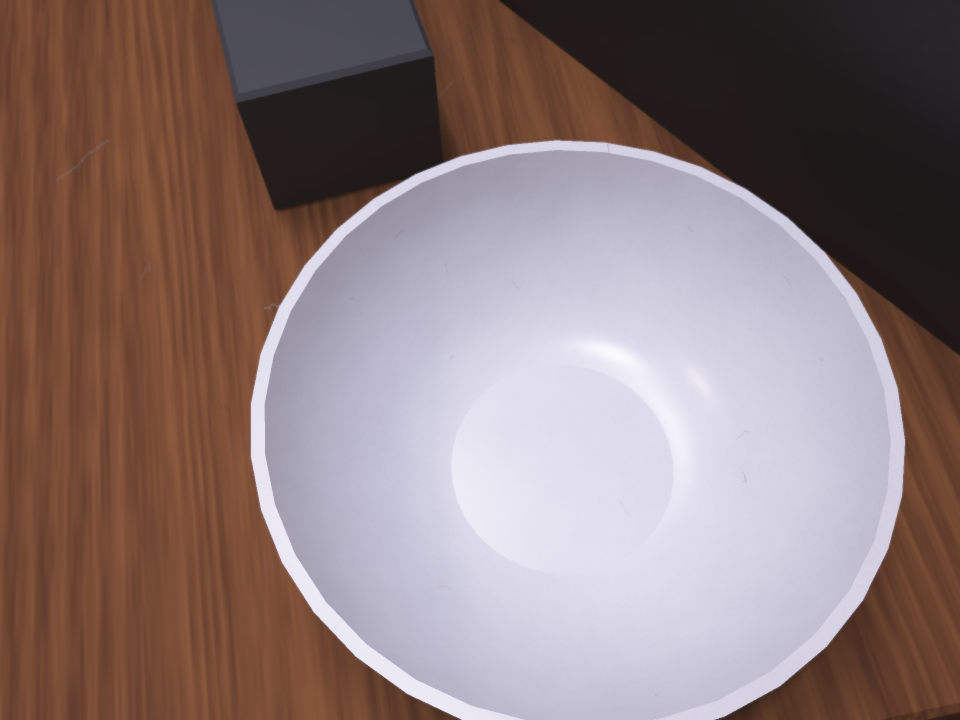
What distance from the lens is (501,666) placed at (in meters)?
0.207

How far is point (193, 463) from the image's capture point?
0.253m

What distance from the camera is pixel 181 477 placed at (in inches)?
9.90

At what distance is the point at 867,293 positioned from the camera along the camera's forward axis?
27.3 centimetres

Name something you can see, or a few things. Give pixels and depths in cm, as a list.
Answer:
- bowl (577, 438): 25.0 cm

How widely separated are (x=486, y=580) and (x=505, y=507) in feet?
0.064

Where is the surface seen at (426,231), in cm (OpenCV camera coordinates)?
(-1.4, -3.3, 24.4)

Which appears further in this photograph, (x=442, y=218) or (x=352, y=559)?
(x=442, y=218)

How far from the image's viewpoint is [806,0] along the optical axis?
0.742ft

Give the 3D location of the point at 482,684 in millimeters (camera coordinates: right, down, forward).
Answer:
(1, 67, 197)

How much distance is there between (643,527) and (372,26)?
0.493ft

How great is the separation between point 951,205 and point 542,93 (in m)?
0.131

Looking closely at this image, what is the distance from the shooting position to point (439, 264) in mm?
250

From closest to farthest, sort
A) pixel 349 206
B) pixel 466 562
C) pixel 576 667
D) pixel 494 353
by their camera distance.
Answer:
1. pixel 576 667
2. pixel 466 562
3. pixel 494 353
4. pixel 349 206

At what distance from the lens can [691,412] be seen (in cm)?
25.2

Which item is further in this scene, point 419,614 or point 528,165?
point 528,165

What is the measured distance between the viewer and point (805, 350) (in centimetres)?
23.1

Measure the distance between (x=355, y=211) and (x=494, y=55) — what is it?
7.6 cm
